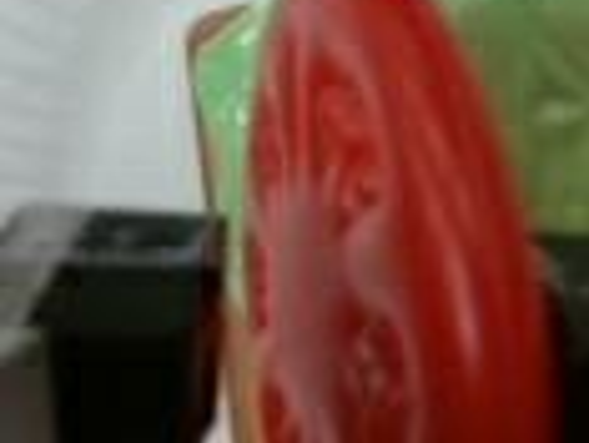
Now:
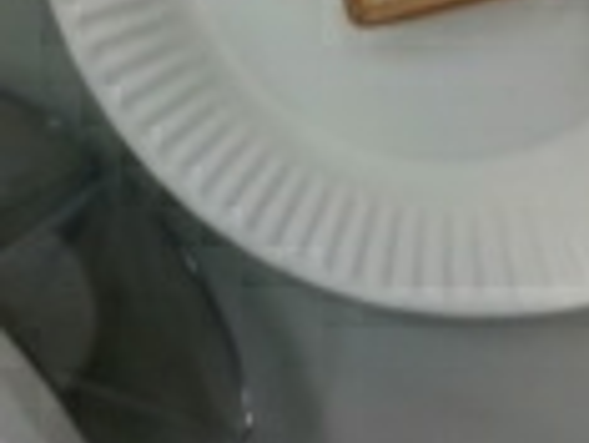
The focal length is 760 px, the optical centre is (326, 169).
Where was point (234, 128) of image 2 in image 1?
out of view
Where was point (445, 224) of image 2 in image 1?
out of view
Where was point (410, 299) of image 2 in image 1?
out of view
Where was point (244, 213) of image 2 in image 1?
out of view
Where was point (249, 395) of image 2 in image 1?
out of view
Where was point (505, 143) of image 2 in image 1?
out of view
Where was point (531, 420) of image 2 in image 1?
out of view
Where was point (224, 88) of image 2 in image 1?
out of view
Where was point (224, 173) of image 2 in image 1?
out of view
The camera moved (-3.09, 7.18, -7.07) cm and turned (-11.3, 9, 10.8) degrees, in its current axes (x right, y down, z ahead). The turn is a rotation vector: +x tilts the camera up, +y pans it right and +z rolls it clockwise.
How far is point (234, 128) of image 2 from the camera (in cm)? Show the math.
Match in image 1: out of view, so can't triangulate
Depth ≈ 23.3 cm
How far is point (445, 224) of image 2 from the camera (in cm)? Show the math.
Match in image 1: out of view, so can't triangulate
Depth ≈ 21.7 cm
